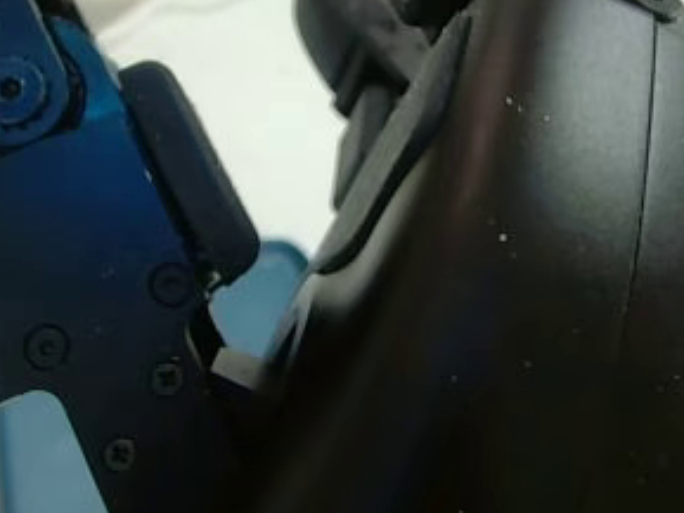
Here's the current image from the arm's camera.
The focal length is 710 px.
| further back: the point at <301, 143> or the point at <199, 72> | The point at <301, 143>. |
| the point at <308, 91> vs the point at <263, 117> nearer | The point at <263, 117>. |
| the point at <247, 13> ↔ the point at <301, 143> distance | 11.8 cm. |
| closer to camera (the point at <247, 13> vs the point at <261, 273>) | The point at <261, 273>. |
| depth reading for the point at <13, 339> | 6.9 cm. |
